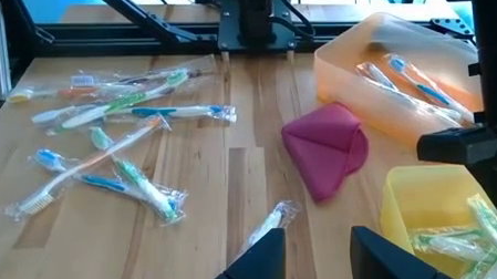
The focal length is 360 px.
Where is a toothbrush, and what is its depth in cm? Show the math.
Position in the image: (40, 199)
Edges: (17, 215), (153, 118)
Size in pixels = √((153 − 17)² + (215 − 118)²) = 167 px
True size ≈ 18.8 cm
Distance from the camera = focal length × true size ÷ size in pixels = 360 × 18.8 ÷ 167 = 40.5 cm
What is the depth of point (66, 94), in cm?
50.3
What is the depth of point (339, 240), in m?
0.376
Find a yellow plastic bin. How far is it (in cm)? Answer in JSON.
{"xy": [428, 190], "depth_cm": 37.6}
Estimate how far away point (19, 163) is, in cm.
42.5
